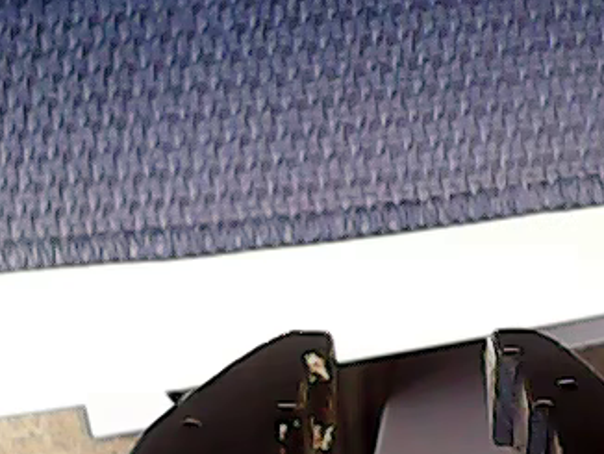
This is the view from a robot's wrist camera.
**Question:** What is the true 3D distance from the spot at (x=288, y=319) to the spot at (x=128, y=302)?
(a) 3.4 cm
(b) 5.2 cm
(c) 8.1 cm
(d) 12.6 cm
**Answer:** b

**Question:** What is the true 3D distance from the spot at (x=41, y=288) to the spot at (x=0, y=254)?
(a) 13.0 cm
(b) 6.2 cm
(c) 3.0 cm
**Answer:** c

**Question:** For this image, determine the depth of the spot at (x=288, y=319).
(a) 18.7 cm
(b) 4.1 cm
(c) 8.8 cm
(d) 39.8 cm
**Answer:** d

**Question:** The spot at (x=0, y=254): less than 20 cm from camera?
(a) Yes
(b) No
**Answer:** b

**Question:** Give me the depth of the spot at (x=128, y=302).
(a) 40.1 cm
(b) 26.7 cm
**Answer:** a

**Question:** Where along the depth axis is the spot at (x=52, y=306), counting from the camera?
(a) 40.4 cm
(b) 21.4 cm
**Answer:** a

